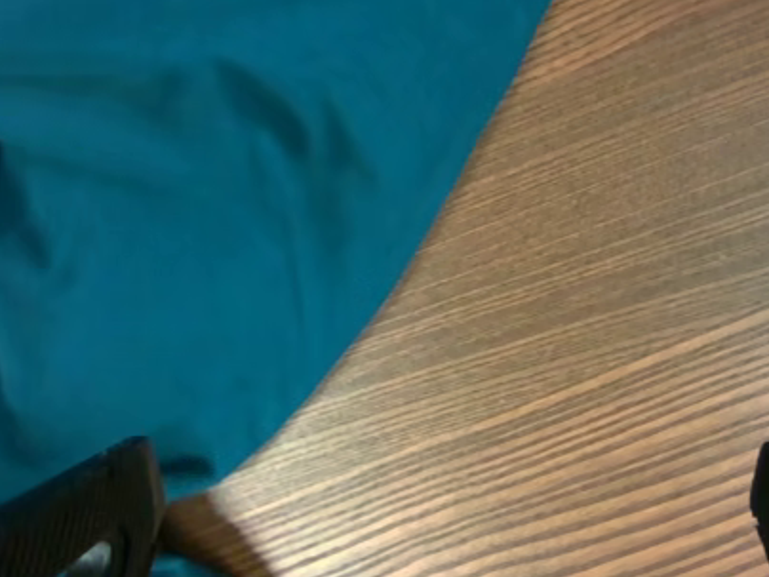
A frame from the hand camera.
Moving sideways, through which edge could the blue cloth @ <185, 84> leave the frame only after the longer trip: right or left? right
Which way must the camera pan, left or right, for the blue cloth @ <185, 84> to leave the frame without ever passing the middle? right
